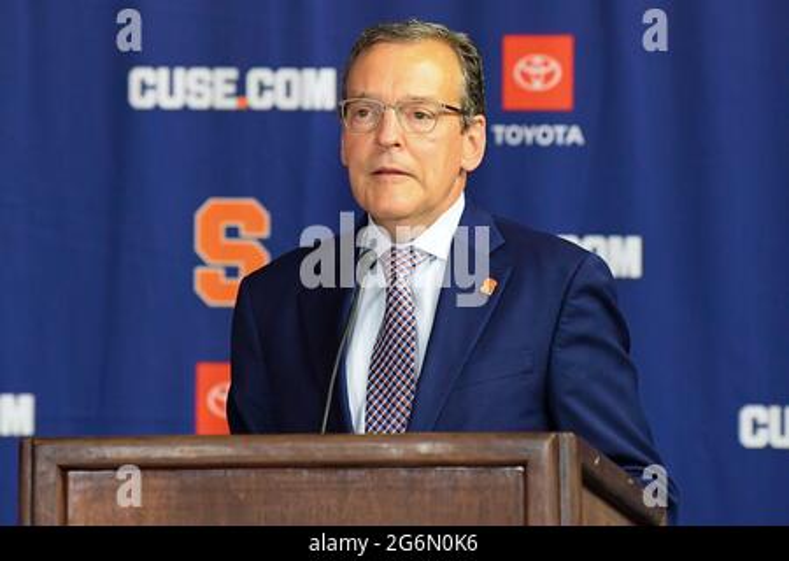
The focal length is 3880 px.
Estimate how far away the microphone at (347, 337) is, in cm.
518.2
